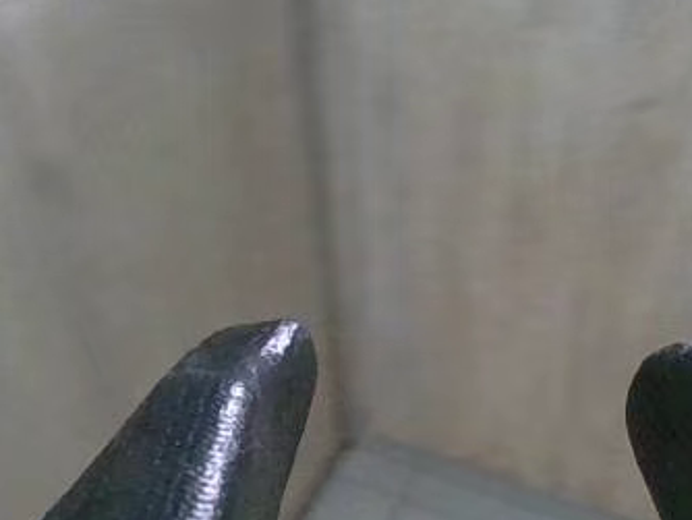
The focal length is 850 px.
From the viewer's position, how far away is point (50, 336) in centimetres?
54.4

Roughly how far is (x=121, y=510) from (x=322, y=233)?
2.467ft

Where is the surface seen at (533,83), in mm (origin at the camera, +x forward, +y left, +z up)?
(677, -152, 142)

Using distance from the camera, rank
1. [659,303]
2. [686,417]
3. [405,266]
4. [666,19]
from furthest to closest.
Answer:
[405,266] → [659,303] → [666,19] → [686,417]

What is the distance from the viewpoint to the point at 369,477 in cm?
100.6

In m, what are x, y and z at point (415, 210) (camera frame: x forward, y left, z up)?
(0.830, -0.069, 0.048)

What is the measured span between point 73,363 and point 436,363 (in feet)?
1.55

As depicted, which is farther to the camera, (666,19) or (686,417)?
(666,19)

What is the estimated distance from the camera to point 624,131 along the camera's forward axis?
2.165 ft

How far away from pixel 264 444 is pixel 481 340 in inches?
32.58

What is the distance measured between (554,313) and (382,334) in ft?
0.72

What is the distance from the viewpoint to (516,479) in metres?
0.98

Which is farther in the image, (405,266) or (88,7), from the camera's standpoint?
(405,266)

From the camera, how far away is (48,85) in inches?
19.61

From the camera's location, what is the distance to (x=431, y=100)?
2.433 feet

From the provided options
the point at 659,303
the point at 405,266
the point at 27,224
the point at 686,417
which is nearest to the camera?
the point at 686,417

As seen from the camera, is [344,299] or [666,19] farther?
[344,299]

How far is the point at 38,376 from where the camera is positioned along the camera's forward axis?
0.54 metres

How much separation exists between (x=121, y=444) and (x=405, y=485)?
0.95m

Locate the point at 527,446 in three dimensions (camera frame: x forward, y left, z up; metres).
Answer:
(0.959, -0.210, -0.216)

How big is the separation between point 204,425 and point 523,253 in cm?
74.2

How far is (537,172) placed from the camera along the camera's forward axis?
0.73 metres

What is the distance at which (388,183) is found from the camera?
0.83m
